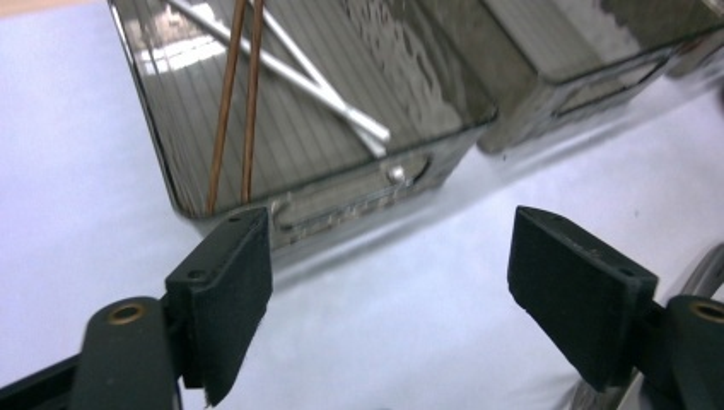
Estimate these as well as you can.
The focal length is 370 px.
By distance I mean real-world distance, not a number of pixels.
Operator: So how far is pixel (511, 335) from pixel (415, 128)?
Robot: About 14.6cm
Operator: Tell me the distance from the viewpoint to pixel (484, 366).
Robot: About 20.6cm
Operator: Report the depth value at pixel (374, 311).
Robot: About 21.1cm
Operator: Of pixel (337, 344) and pixel (260, 161), which lies nearer to the camera?
Robot: Pixel (337, 344)
